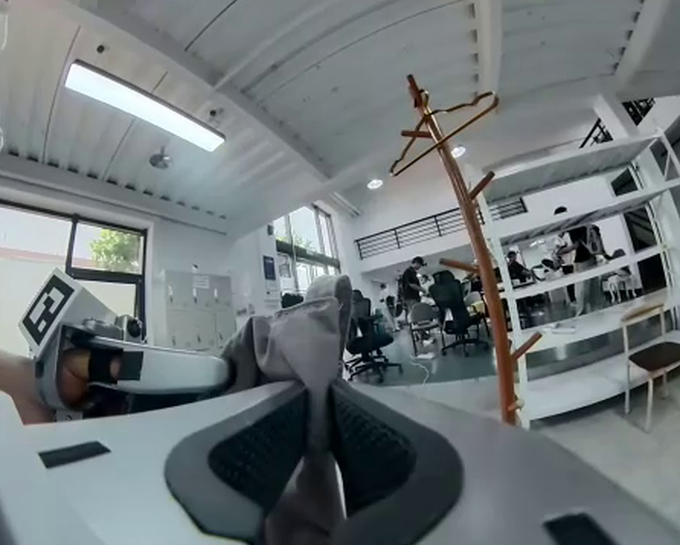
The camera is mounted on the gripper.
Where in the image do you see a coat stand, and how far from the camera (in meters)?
(481, 266), 0.48 m
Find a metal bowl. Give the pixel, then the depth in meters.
I don't see any metal bowl in this image.
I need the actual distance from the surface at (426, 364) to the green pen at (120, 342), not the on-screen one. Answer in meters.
I don't see any green pen in this image.
